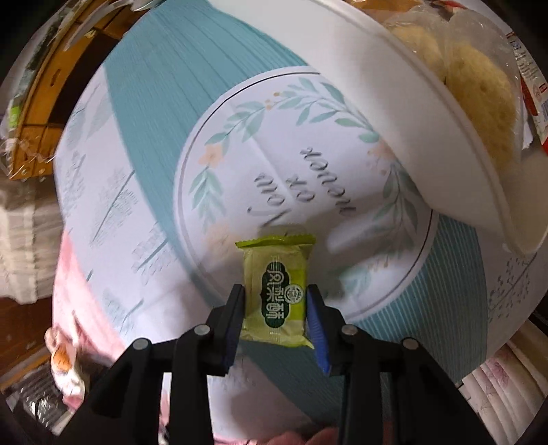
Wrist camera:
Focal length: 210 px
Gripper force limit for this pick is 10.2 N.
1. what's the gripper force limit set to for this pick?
The gripper force limit is 10.2 N.
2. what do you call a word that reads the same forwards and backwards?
It's called a palindrome.
3. Would you say the small yellow-green wrapped snack at [276, 291] is behind pixel [138, 302], depth-wise, from the camera's view?
No.
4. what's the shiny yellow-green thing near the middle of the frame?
a small wrapped snack packet
5. Is pixel [222, 389] set back farther from the camera than pixel [186, 77]?
Yes.
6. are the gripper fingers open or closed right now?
partly open, around the packet
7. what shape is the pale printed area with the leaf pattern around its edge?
It's round, roughly a circle or oval.
